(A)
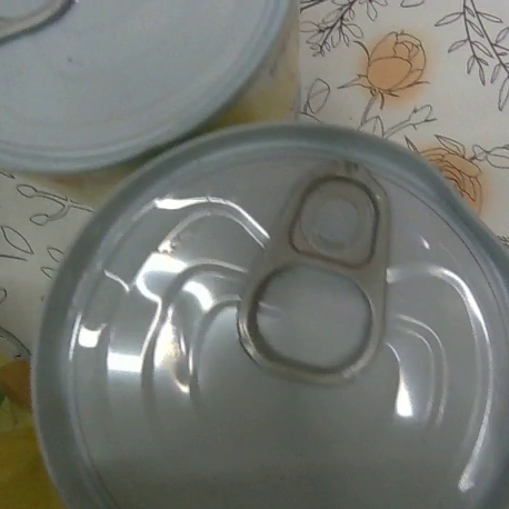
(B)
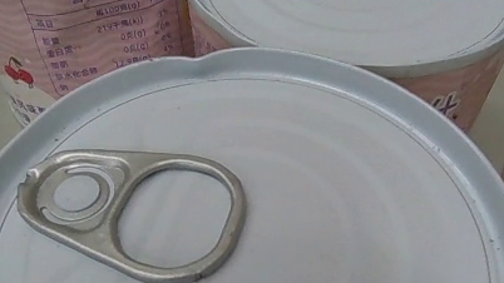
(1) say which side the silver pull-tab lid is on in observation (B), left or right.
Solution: left
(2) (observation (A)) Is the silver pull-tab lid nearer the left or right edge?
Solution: right
